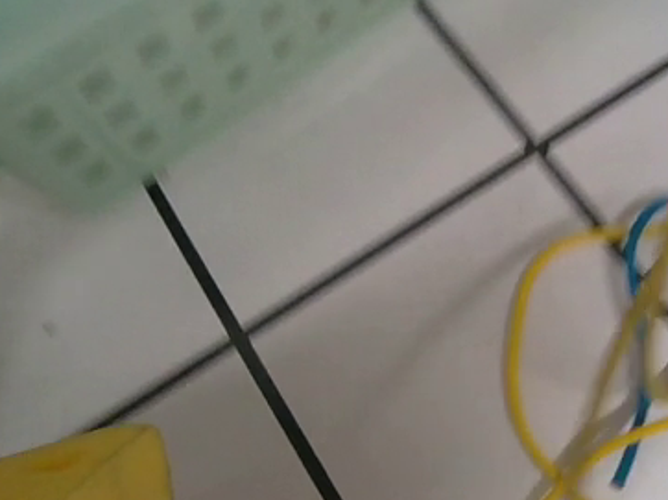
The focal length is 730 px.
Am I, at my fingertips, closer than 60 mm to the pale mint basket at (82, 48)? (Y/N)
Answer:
N
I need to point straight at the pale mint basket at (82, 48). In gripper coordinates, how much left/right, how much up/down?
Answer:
left: 73 mm, then up: 34 mm
